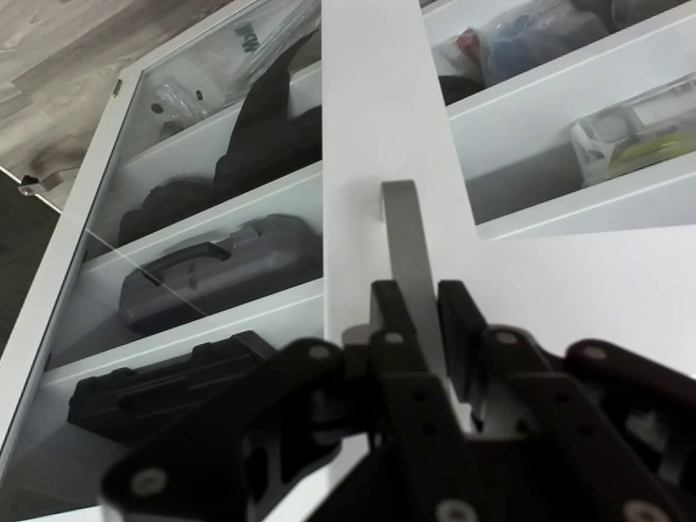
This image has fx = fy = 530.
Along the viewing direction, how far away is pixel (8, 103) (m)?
1.461 m or so.
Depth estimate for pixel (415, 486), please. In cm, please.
Roughly 7.4 cm.
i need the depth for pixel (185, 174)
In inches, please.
41.4 in.
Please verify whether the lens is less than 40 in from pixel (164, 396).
yes
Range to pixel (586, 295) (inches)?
Roughly 7.8 in from the viewpoint.
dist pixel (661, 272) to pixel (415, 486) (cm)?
Close to 17.0 cm.
